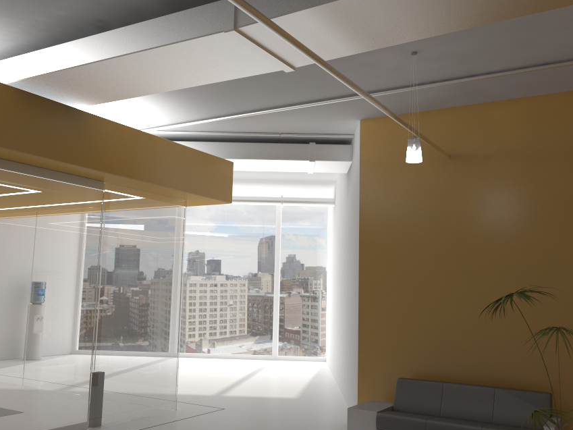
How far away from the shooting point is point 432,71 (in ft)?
23.4

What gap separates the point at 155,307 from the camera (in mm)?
8942

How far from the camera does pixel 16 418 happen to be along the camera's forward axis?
6899 mm

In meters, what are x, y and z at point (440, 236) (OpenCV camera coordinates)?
(2.13, 0.30, 8.32)

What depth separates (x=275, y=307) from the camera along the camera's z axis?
16.8 meters

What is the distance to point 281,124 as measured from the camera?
9539 millimetres

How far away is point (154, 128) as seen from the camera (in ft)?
32.3

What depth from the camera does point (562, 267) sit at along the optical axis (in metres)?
7.50

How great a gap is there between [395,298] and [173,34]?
4.97m

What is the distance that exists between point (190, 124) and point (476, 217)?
179 inches

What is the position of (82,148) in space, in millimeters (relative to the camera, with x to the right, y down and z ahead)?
(-2489, -816, 7265)

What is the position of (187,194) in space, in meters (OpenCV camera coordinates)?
(-1.50, -0.32, 9.04)

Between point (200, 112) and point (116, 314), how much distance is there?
10.5 feet

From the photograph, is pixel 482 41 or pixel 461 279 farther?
pixel 461 279

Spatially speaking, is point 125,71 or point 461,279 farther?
point 461,279

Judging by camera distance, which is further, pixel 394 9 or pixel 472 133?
pixel 472 133

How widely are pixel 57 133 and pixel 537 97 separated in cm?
608

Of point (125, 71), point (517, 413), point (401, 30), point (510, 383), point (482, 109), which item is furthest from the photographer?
point (482, 109)

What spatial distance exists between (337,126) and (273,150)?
4.28 feet

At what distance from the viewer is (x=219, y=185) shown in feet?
31.5

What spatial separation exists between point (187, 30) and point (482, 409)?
555cm

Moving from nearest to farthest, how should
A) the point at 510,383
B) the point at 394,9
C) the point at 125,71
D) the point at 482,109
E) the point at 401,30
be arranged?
the point at 394,9
the point at 401,30
the point at 125,71
the point at 510,383
the point at 482,109

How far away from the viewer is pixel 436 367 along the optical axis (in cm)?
813
